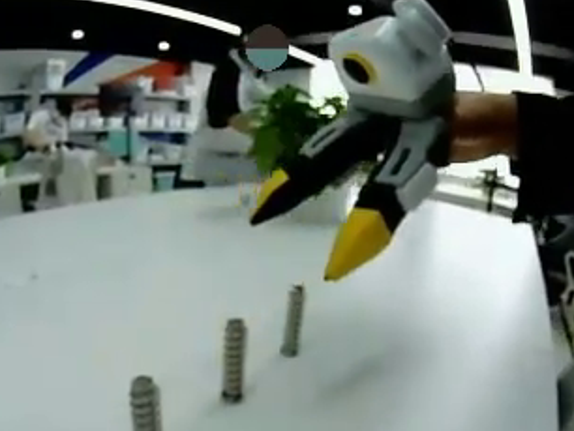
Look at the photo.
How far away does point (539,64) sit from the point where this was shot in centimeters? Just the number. 383.1
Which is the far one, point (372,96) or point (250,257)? point (250,257)
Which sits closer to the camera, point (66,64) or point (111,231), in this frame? point (111,231)
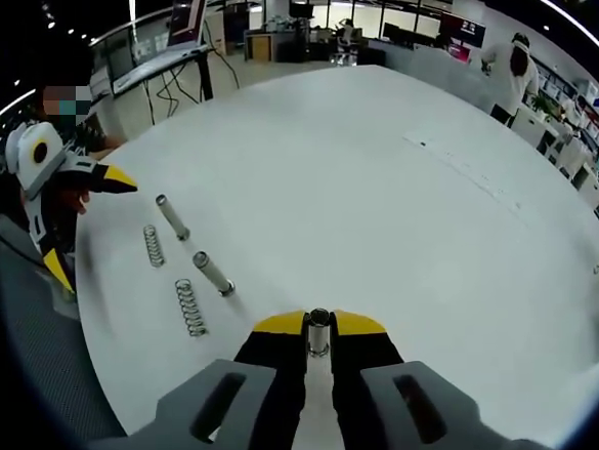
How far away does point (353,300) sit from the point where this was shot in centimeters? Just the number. 17.4
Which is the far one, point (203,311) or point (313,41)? point (313,41)
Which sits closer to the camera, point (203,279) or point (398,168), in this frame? point (203,279)
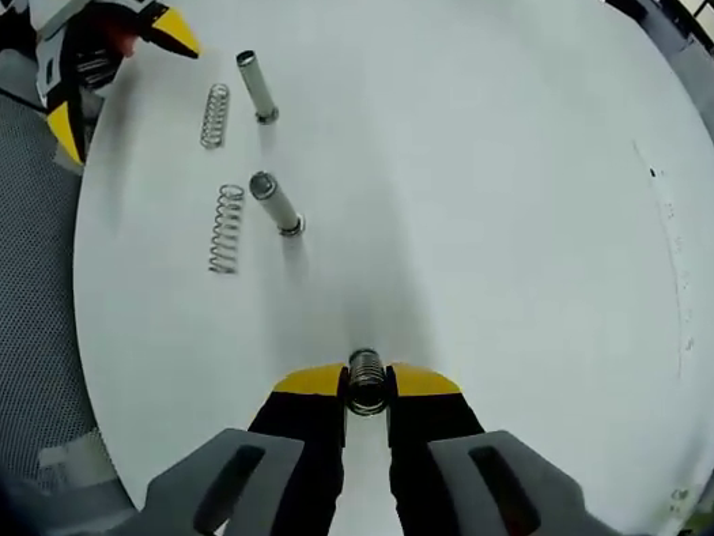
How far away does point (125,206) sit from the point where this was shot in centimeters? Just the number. 16.4
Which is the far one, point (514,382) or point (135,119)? point (135,119)
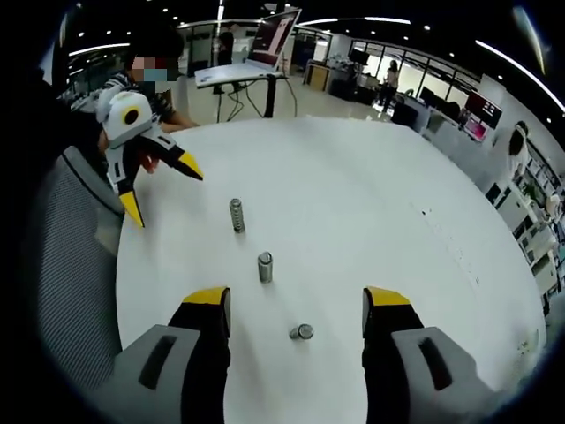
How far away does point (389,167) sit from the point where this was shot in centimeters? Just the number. 45.9
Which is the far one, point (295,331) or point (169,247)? point (169,247)
